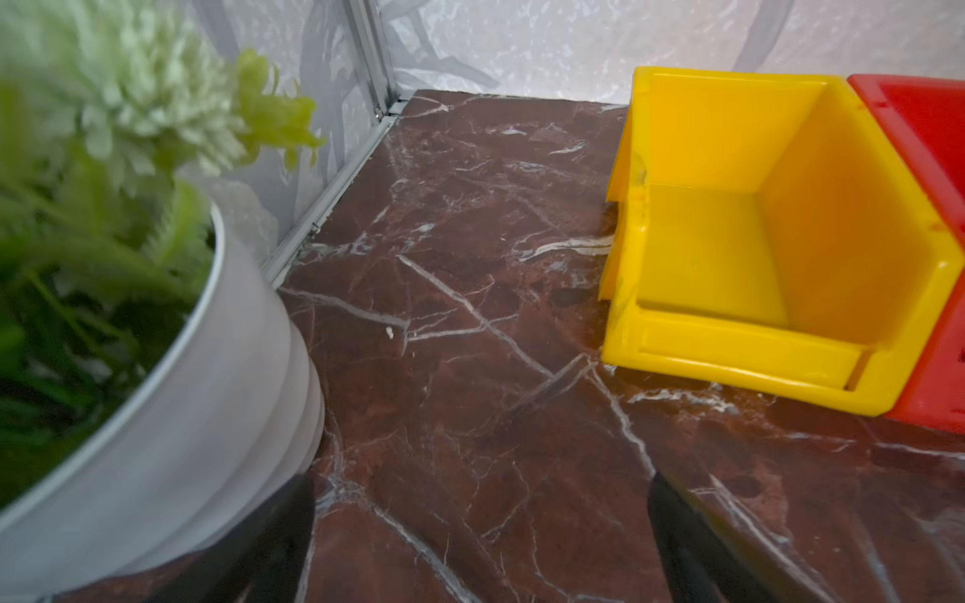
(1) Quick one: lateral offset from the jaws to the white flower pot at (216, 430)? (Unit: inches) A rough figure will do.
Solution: left by 3
